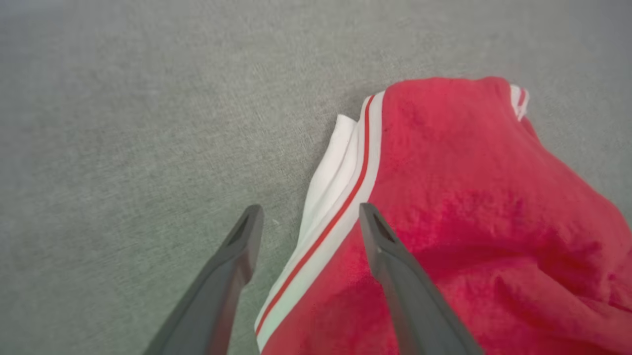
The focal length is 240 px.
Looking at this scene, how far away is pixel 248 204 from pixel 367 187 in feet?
0.228

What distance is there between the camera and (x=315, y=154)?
15.6cm

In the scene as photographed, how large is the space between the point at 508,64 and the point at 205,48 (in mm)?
249

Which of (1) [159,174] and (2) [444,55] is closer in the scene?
(1) [159,174]

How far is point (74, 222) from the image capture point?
0.127 metres

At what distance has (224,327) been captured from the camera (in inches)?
2.39

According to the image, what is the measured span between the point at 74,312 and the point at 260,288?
9.7 cm

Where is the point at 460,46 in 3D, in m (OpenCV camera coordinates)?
(0.123, -0.104, 0.199)

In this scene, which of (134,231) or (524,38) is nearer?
(134,231)

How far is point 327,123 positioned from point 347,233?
3.00 inches

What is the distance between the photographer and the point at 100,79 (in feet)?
0.481

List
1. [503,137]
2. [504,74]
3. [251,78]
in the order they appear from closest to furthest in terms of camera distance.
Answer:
[503,137], [251,78], [504,74]

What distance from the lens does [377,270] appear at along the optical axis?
79mm

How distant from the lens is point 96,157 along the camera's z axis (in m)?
0.136

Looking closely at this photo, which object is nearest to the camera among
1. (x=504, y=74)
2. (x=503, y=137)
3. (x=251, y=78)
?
(x=503, y=137)

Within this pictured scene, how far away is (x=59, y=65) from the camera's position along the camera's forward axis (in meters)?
0.145

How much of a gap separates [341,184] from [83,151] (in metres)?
0.151

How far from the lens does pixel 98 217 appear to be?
0.424ft

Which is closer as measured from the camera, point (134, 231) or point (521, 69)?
point (134, 231)

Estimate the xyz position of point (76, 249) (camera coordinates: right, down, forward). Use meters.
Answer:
(-0.129, 0.043, 0.124)

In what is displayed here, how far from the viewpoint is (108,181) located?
0.439ft

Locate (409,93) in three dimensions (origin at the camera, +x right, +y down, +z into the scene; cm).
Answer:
(5.3, -4.3, 13.6)

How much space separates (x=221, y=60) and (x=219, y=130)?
5.1cm
